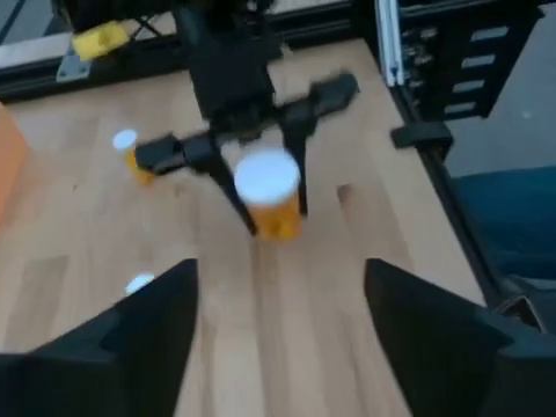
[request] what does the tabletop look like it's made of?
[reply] It looks like light-coloured wood.
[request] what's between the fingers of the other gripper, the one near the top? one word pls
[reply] Bottle
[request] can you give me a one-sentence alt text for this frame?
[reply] A black robot gripper works above a light wooden table with small white-capped containers on it.
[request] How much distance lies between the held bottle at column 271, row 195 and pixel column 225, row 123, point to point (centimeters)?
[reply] Approximately 8.1 cm.
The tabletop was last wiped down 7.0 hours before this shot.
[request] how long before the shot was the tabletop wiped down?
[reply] 7.0 hours
